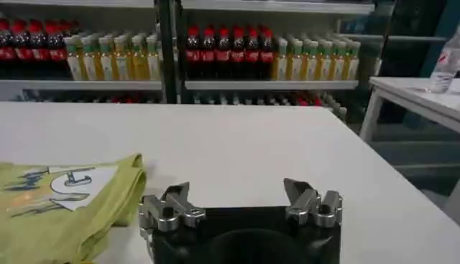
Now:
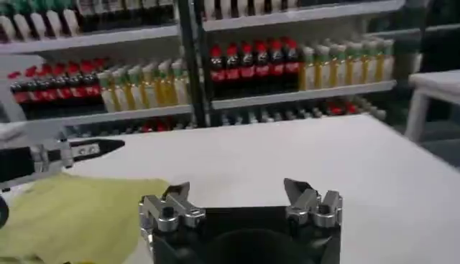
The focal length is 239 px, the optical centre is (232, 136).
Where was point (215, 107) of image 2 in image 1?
[188, 88]
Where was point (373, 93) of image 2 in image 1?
[337, 91]
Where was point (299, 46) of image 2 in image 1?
[275, 37]
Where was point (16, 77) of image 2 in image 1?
out of view
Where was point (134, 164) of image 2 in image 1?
[98, 132]
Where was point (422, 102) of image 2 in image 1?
[378, 103]
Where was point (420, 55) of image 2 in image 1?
[380, 60]
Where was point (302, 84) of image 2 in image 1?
[274, 74]
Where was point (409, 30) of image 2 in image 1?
[374, 36]
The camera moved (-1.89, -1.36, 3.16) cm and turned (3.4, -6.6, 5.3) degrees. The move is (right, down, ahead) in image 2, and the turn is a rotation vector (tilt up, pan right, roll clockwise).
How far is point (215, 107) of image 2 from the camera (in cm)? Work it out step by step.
Match in image 1: (188, 88)
Lens distortion: small
Without the rotation = (188, 88) rotated by (-3.4, 6.6, -5.3) degrees = (213, 106)
Disparity in x = 213 - 215 = -2 px, too small to triangulate
Estimated depth ~ 115.3 cm
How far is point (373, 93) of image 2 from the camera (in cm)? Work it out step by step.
Match in image 1: (337, 91)
Lens distortion: small
Without the rotation = (337, 91) rotated by (-3.4, 6.6, -5.3) degrees = (366, 92)
Disparity in x = 366 - 373 = -7 px, too small to triangulate
Estimated depth ~ 128.6 cm
